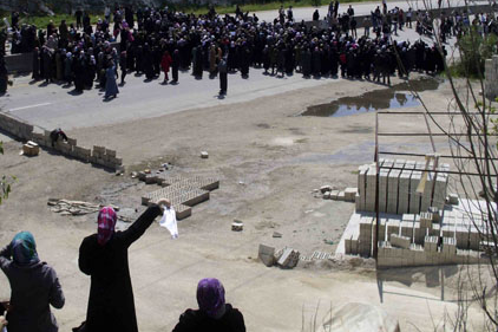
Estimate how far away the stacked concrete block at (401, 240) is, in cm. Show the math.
Edges: (390, 239), (411, 244)
Actual size ≈ 31.6 cm
Apparent size = sqrt((411 - 390)^2 + (244 - 239)^2) = 22 px
Focal length ≈ 700 px
Distance from the camera = focal length * actual size / apparent size = 700 * 31.6 / 22 = 1005.5 cm
